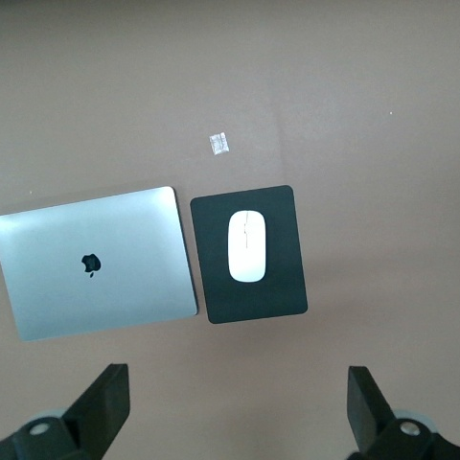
If the arms must not cross, with one working from the image's left and the other from its right, which object goes to the right arm, the laptop or the white mouse?
1. the white mouse
2. the laptop
=> 1.
Which way do you tap the white mouse, right or left in this view, to close the gap between it and the laptop?
1. left
2. right
=> 1.
Which of the white mouse or the laptop would leave less free room in a box after being packed?
1. the laptop
2. the white mouse
=> 1.
